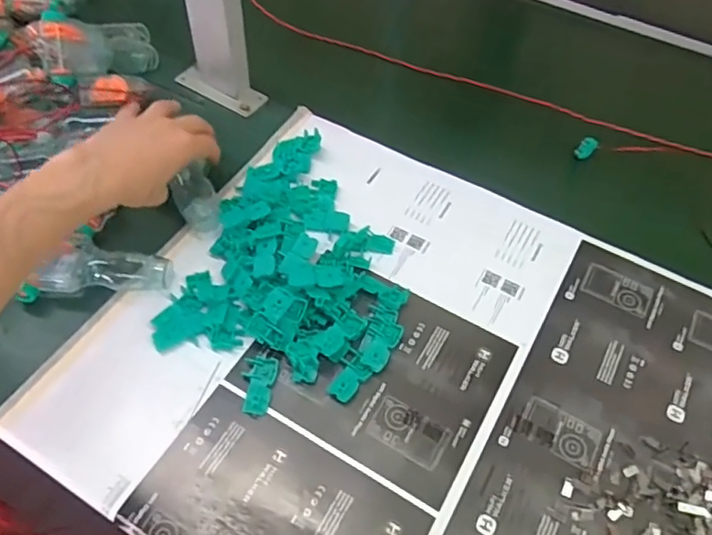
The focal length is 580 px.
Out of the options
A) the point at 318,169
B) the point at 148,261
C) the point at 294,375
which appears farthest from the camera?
the point at 318,169

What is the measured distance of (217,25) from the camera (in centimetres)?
55.9

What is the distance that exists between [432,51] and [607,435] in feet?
4.24

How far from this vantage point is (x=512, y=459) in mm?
413

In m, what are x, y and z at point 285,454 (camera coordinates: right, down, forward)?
(-0.049, 0.132, 0.408)

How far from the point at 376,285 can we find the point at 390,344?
0.186 ft

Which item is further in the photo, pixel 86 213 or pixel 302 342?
pixel 302 342

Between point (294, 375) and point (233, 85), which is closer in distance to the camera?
point (294, 375)

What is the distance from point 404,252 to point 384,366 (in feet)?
0.38

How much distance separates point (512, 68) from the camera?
1484 millimetres

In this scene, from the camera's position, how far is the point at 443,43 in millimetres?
1498

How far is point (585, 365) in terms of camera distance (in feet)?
1.50

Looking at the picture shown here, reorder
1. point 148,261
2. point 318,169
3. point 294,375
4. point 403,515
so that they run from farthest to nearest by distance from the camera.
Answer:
point 318,169 → point 148,261 → point 294,375 → point 403,515

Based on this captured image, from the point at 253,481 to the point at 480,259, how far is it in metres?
0.26

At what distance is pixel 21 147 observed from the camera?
0.54 metres

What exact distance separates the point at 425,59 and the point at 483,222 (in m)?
1.11

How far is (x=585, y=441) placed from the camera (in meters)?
0.42

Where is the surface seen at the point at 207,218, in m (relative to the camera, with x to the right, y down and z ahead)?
(-0.129, -0.042, 0.501)

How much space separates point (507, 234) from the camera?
1.736ft

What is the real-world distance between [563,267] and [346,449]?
0.25 meters

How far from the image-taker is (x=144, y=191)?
44.3 cm

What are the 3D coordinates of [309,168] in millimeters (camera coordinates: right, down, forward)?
(-45, -96, 560)
